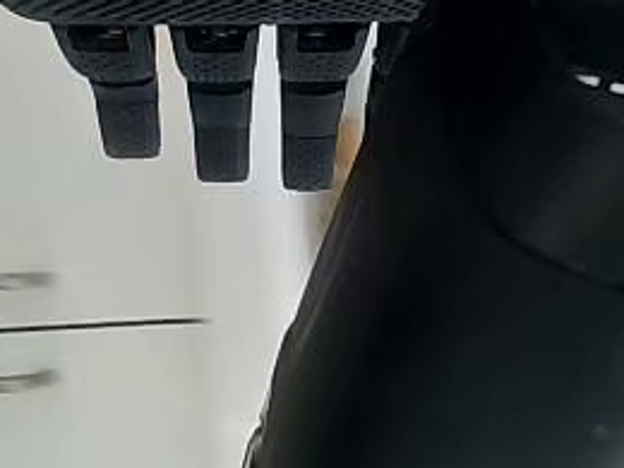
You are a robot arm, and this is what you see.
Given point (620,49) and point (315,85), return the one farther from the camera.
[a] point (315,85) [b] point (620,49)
a
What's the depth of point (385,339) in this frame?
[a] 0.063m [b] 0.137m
a
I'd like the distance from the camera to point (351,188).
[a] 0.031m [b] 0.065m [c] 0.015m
b
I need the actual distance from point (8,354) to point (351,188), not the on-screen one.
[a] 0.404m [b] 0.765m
a
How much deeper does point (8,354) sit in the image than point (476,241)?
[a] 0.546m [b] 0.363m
b
